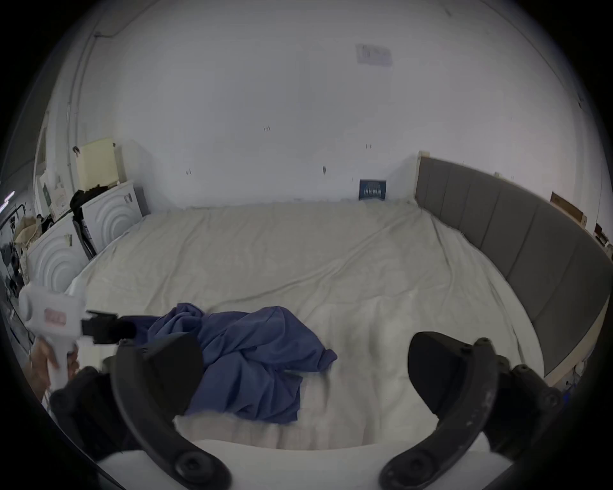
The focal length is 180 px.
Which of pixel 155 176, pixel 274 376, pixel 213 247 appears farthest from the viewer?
pixel 155 176

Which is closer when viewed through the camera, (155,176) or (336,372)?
(336,372)

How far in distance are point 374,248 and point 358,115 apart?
0.83 metres

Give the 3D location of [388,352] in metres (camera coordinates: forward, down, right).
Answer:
(0.276, 0.197, 0.151)

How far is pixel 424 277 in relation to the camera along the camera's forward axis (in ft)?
1.38

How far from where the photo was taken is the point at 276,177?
108.1 centimetres

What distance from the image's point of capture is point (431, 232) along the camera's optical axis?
0.61m

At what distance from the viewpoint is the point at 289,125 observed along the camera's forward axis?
91.3cm

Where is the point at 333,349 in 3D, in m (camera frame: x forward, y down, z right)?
(0.297, 0.191, 0.049)

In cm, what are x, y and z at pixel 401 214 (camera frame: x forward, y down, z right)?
(80.1, -15.3, 46.1)

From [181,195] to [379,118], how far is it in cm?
149.8

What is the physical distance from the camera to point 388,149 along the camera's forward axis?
0.93m

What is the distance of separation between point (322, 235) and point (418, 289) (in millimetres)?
372

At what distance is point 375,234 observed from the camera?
24.61 inches

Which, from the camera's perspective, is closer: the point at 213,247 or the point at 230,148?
the point at 213,247

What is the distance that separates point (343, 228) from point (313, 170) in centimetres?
53.6

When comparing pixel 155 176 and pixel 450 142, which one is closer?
pixel 450 142

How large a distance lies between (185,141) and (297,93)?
2.710ft

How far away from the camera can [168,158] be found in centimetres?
101.6

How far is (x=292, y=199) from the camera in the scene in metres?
1.15

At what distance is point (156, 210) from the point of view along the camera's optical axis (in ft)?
4.11

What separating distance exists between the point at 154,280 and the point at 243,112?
102.9cm

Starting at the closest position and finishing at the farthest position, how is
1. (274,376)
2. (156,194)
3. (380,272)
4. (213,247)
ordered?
1. (274,376)
2. (380,272)
3. (213,247)
4. (156,194)
